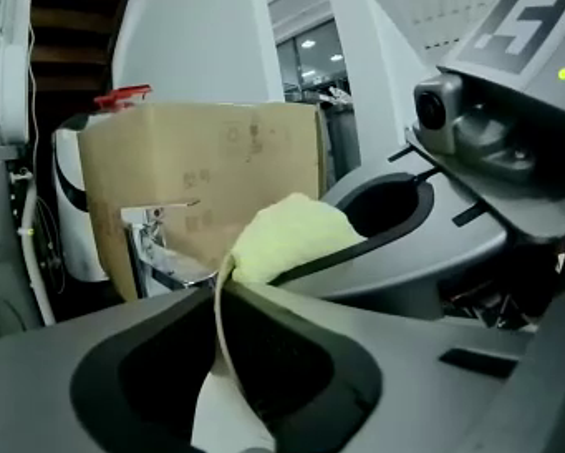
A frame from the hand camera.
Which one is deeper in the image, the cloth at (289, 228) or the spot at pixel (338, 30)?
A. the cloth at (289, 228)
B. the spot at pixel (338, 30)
B

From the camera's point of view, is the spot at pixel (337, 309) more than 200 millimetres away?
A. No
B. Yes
A

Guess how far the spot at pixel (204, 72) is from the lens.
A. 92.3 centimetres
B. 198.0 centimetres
A

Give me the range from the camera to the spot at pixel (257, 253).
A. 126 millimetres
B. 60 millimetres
A

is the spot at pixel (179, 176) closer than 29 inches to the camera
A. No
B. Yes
B

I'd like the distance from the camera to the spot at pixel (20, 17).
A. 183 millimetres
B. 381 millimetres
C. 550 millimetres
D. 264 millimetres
D

